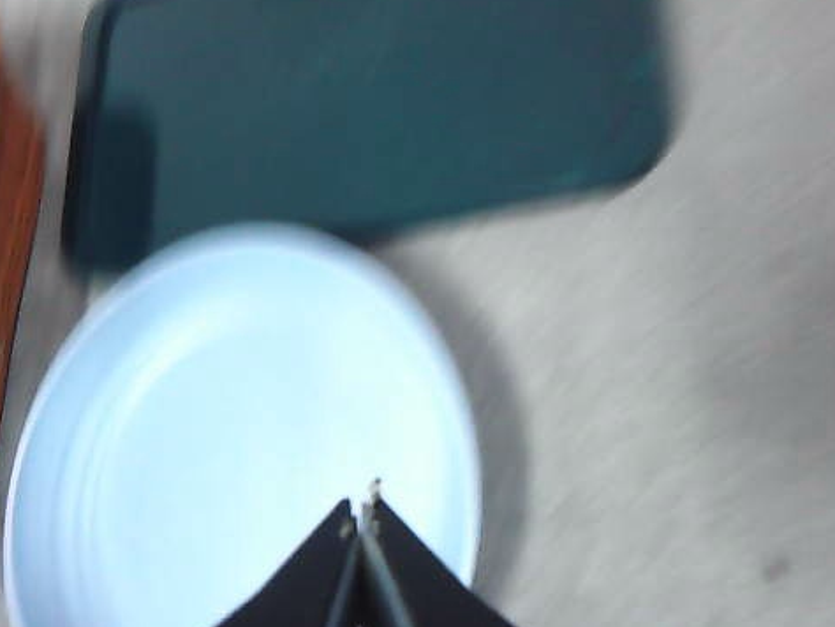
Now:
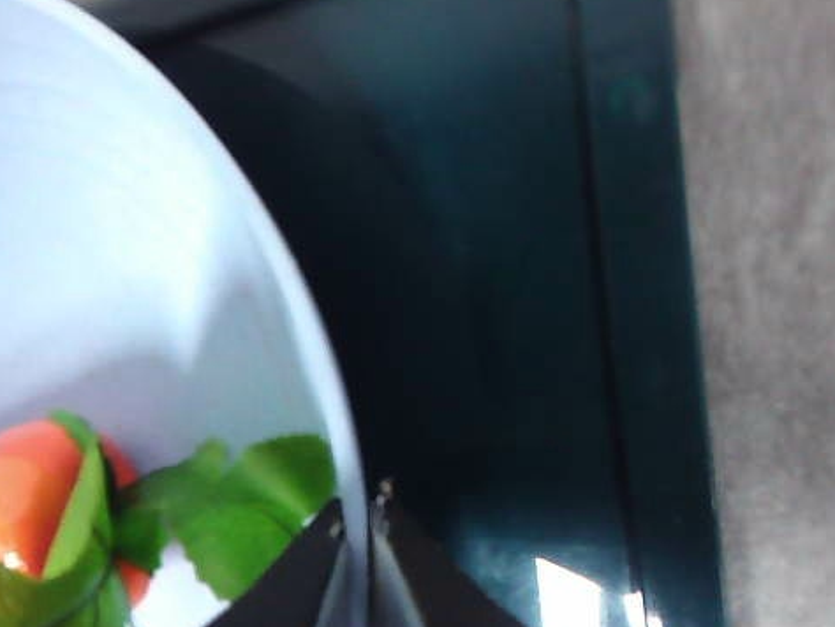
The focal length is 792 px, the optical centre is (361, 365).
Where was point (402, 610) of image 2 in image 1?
on the gripper
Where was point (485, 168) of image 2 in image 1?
out of view
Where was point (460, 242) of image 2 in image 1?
out of view
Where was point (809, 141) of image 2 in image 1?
out of view
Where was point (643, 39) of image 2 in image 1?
out of view
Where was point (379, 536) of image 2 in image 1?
on the gripper
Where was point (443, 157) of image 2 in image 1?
out of view
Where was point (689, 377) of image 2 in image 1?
out of view
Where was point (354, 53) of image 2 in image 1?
out of view
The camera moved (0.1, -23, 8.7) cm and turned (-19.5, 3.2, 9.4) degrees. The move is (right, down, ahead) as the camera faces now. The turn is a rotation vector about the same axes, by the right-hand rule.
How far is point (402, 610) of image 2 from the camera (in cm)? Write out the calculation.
In image 1: it moves with the camera, so can't triangulate
Depth by eye ≈ 9.6 cm
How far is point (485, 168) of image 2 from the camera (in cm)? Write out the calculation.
In image 1: out of view, so can't triangulate
Depth by eye ≈ 13.5 cm
